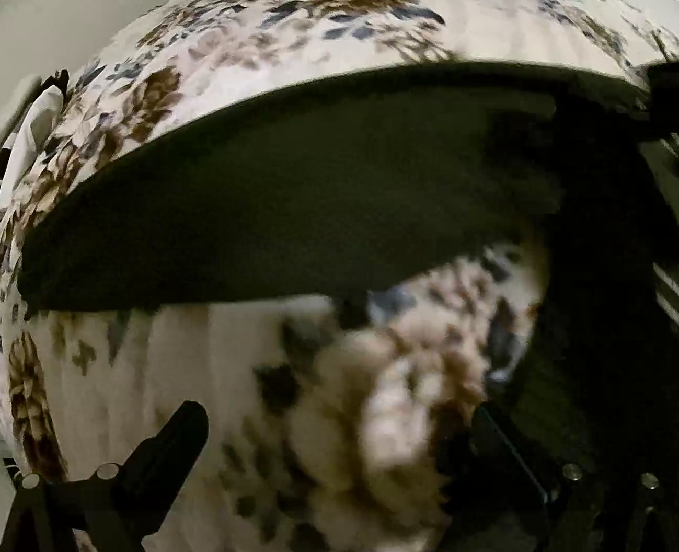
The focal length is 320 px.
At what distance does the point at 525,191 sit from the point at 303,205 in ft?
0.355

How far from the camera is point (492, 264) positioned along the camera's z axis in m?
0.128

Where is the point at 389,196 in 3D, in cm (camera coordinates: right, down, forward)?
(2.2, -3.6, 14.0)

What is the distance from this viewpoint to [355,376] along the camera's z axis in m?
0.118

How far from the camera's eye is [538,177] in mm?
133

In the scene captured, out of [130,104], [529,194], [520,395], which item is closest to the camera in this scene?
[520,395]

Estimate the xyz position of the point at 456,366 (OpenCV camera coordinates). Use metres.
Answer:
(0.046, 0.034, 0.115)

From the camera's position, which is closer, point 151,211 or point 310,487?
point 310,487

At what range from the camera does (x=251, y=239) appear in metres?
0.144

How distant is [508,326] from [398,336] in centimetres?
4.7

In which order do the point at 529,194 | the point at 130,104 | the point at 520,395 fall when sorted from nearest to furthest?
the point at 520,395
the point at 529,194
the point at 130,104

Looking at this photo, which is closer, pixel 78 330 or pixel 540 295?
pixel 540 295

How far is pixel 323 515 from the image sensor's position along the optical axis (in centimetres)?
9.9

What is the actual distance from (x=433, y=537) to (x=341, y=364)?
0.272ft

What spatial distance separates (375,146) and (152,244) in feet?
0.420

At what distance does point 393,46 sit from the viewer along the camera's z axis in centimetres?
20.6

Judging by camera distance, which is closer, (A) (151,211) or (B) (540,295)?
(B) (540,295)

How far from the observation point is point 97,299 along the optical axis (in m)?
0.152

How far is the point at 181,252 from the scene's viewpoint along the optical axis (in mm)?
148

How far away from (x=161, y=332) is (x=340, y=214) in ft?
0.342

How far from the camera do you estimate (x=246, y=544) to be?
97 millimetres

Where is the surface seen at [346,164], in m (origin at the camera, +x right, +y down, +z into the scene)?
(0.004, -0.053, 0.144)

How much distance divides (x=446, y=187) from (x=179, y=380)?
152 millimetres
